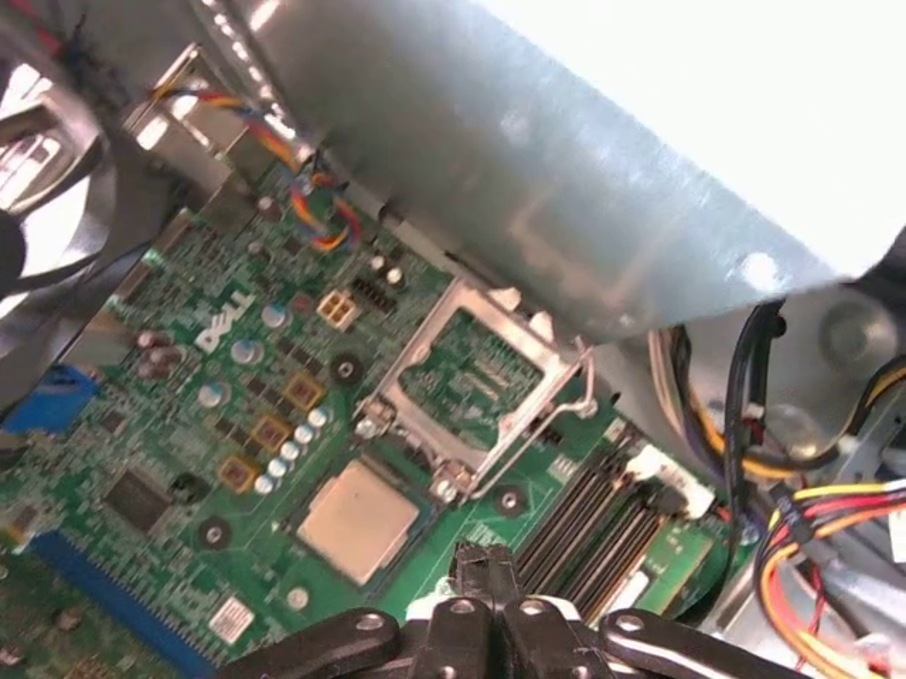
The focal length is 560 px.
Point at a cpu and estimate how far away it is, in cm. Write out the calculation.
Position in the image: (356, 519)
Endpoints: (321, 487), (398, 552)
Size in the image = sqrt((398 - 321)^2 + (552 - 487)^2) = 101 px
True size: about 3.5 cm
Distance = focal length * true size / size in the image = 560 * 3.5 / 101 = 19.4 cm
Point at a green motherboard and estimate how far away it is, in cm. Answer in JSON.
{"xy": [171, 426], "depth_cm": 20.2}
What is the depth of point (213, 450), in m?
0.202
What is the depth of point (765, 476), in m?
0.190
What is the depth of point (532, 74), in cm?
7.3
